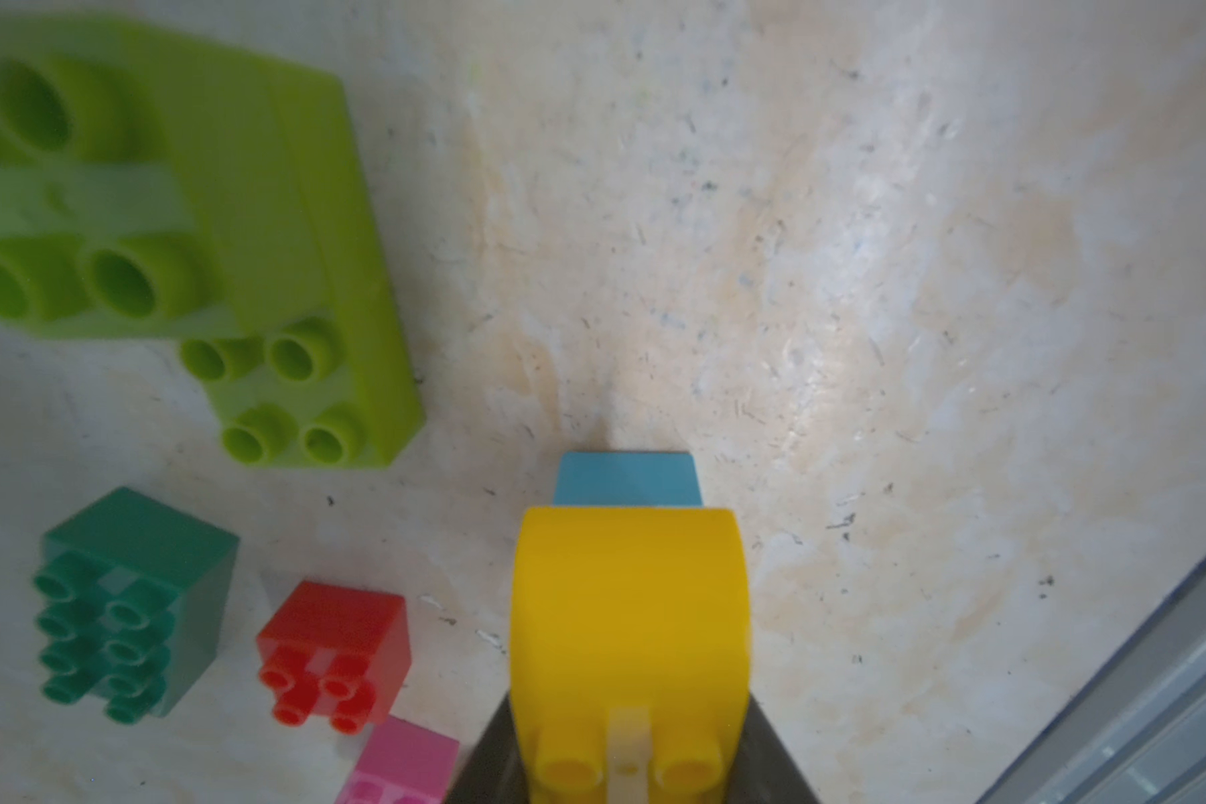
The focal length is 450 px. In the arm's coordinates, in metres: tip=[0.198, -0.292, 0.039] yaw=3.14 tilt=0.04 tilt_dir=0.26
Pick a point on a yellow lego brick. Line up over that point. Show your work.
Yellow lego brick: pixel (628, 598)
Where the gripper would land: (620, 566)
Offset right in the image ≈ 0.003 m
Offset up in the image ≈ 0.040 m (measured in the arm's xy plane; from this camera angle, the point appears below the landing spot)
Image right, in the arm's axes = (cos(yaw), sin(yaw)) = (cos(3.14), sin(3.14)) = (-1.000, 0.002)
Image up, in the arm's axes = (-sin(yaw), cos(yaw)) = (-0.002, -1.000)
Move = offset right × image right + offset up × image up = 0.003 × (-1.000, 0.002) + 0.040 × (-0.002, -1.000) = (-0.003, -0.040) m
Target = tip + move = (0.198, -0.292) + (-0.003, -0.040) = (0.195, -0.332) m
Distance to move = √((-0.003)² + (-0.040)²) = 0.040 m
Lined up before moving (within 0.02 m)? 0.040 ≥ 0.02, so no
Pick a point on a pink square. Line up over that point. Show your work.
Pink square: pixel (409, 758)
Where the gripper would land: (620, 566)
Offset right in the image ≈ -0.075 m
Offset up in the image ≈ -0.080 m
Image right, in the arm's axes = (cos(yaw), sin(yaw)) = (cos(3.14), sin(3.14)) = (-1.000, 0.002)
Image up, in the arm's axes = (-sin(yaw), cos(yaw)) = (-0.002, -1.000)
Move = offset right × image right + offset up × image up = -0.075 × (-1.000, 0.002) + (-0.080) × (-0.002, -1.000) = (0.075, 0.080) m
Target = tip + move = (0.198, -0.292) + (0.075, 0.080) = (0.273, -0.212) m
Distance to move = √(0.075² + 0.080²) = 0.110 m
Lined up before moving (within 0.02 m)? 0.110 ≥ 0.02, so no
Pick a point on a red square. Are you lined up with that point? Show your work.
Red square: pixel (333, 640)
Where the gripper would land: (620, 566)
Offset right in the image ≈ -0.076 m
Offset up in the image ≈ -0.013 m
Image right, in the arm's axes = (cos(yaw), sin(yaw)) = (cos(3.14), sin(3.14)) = (-1.000, 0.002)
Image up, in the arm's axes = (-sin(yaw), cos(yaw)) = (-0.002, -1.000)
Move = offset right × image right + offset up × image up = -0.076 × (-1.000, 0.002) + (-0.013) × (-0.002, -1.000) = (0.076, 0.013) m
Target = tip + move = (0.198, -0.292) + (0.076, 0.013) = (0.274, -0.279) m
Distance to move = √(0.076² + 0.013²) = 0.077 m
Lined up (within 0.02 m)? 0.077 ≥ 0.02, so no
